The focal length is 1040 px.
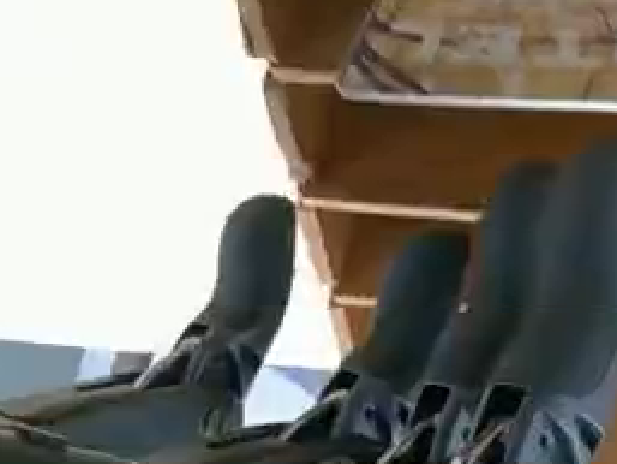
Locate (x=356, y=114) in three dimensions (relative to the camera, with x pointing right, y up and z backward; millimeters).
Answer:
(9, 21, -190)

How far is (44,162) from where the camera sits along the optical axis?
458 millimetres

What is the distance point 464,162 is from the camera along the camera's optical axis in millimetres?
180

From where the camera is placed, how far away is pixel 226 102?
1.188 feet

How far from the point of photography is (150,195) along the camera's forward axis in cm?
46.8

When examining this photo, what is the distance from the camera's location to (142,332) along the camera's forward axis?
0.677m

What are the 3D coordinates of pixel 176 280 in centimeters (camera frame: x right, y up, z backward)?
(-6.7, -2.6, -57.0)

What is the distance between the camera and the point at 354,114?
0.190 m

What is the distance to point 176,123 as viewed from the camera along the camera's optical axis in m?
0.390

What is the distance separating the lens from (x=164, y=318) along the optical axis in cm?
63.7

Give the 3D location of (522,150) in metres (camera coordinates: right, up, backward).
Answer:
(0.038, 0.014, -0.178)

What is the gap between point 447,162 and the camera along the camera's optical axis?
0.592 feet
